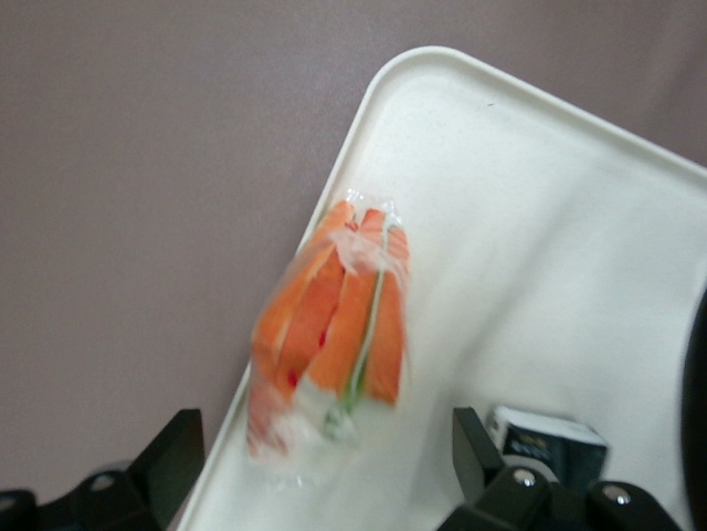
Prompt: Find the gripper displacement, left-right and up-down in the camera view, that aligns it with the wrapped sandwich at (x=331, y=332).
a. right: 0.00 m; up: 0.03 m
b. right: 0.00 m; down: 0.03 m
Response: a.

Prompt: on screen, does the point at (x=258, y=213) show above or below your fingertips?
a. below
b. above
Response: b.

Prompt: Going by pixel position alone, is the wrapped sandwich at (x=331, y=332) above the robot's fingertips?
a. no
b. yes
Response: b.

